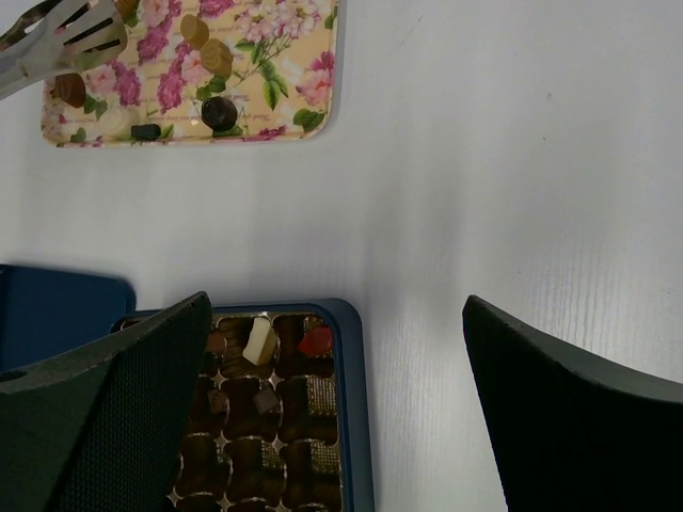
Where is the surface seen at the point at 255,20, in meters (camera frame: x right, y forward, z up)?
(-0.073, 0.344, 0.195)

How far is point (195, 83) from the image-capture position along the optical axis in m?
0.359

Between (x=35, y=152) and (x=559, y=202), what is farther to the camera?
(x=35, y=152)

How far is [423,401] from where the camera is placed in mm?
299

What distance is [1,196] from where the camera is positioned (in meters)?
0.431

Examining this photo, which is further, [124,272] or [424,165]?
[124,272]

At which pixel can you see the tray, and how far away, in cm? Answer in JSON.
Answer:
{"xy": [310, 117], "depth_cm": 32.8}

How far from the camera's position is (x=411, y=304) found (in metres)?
0.304

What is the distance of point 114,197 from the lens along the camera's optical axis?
1.267ft

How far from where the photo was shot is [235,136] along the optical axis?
34.5cm

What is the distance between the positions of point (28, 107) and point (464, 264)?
0.456 metres

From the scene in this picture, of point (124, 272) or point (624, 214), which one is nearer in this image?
point (624, 214)

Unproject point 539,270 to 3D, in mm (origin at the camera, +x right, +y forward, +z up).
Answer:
(132, 279, -10)

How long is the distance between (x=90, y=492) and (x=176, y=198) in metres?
0.316

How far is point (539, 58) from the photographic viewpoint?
0.929 feet

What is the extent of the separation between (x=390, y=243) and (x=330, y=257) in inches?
1.87

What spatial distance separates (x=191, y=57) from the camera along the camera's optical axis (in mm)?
361

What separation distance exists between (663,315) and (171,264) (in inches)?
14.48
